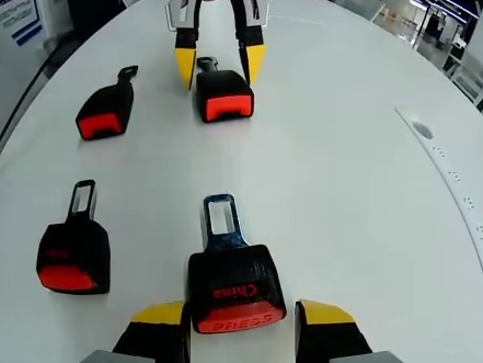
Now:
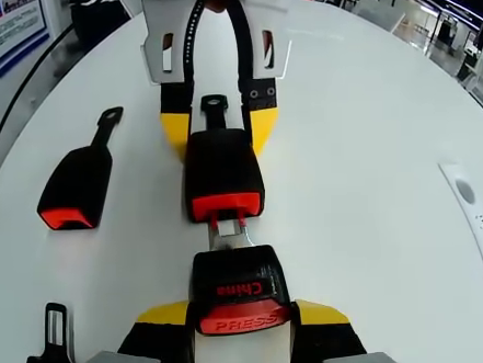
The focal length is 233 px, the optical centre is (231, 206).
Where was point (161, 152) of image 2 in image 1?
[169, 92]
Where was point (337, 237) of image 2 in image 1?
[305, 136]
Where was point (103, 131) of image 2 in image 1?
[123, 79]
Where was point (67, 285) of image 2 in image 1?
[94, 174]
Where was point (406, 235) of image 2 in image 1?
[364, 144]
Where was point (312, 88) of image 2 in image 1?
[288, 54]
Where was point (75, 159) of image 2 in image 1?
[104, 91]
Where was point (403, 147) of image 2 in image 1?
[363, 94]
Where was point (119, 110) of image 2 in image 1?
[135, 67]
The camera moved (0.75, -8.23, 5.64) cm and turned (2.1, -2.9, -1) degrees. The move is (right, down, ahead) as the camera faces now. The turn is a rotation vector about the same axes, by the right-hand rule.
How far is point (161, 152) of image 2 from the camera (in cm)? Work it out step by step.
Same point in image 1: (169, 92)
Lens distortion: too large to triangulate
Depth ~ 20.1 cm
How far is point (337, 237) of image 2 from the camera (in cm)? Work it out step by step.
Same point in image 1: (305, 136)
Lens distortion: too large to triangulate
Depth ~ 15.7 cm
